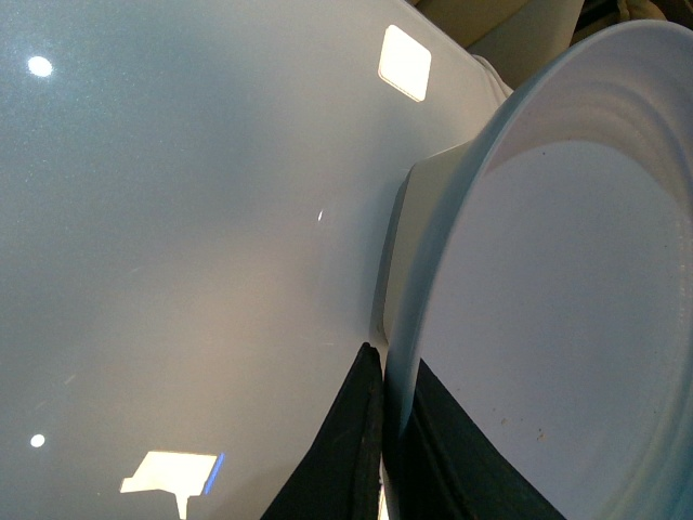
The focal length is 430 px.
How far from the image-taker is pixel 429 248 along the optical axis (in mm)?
87

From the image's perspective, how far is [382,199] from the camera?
1.716 ft

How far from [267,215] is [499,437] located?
34.3cm

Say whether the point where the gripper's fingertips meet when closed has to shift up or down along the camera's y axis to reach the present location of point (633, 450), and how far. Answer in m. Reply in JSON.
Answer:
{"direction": "down", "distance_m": 0.055}

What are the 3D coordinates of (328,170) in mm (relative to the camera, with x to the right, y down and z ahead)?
(-19, -106, 485)

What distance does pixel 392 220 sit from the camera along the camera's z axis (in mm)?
527

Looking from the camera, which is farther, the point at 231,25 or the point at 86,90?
the point at 231,25

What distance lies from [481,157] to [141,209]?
0.349 meters

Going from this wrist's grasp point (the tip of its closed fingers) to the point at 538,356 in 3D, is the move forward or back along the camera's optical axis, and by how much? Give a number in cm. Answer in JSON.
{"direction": "forward", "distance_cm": 4.1}

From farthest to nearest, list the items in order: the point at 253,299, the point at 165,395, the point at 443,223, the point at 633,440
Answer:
the point at 253,299, the point at 165,395, the point at 633,440, the point at 443,223

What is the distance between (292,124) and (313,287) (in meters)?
0.178

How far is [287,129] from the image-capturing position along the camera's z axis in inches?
18.19

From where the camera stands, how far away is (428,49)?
608 mm

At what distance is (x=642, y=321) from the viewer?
0.567 feet

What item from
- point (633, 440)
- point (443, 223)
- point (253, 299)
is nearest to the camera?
point (443, 223)

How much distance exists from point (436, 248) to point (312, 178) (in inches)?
15.77

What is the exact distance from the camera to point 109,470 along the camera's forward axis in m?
0.335

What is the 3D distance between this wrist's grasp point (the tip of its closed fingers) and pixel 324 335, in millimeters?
361

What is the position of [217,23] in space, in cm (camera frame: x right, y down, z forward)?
(-12.9, -24.3, 43.0)

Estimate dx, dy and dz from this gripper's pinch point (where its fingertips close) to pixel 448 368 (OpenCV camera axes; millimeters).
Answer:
(20, 8, 20)

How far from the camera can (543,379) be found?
0.477 ft

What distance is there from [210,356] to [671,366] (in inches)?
13.21

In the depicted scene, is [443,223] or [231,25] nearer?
[443,223]

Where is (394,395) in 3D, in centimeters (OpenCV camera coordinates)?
(0.9, 2.5, 8.1)

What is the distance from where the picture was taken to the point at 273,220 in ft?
1.444

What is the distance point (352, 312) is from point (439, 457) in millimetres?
414

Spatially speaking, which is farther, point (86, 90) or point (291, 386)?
point (291, 386)
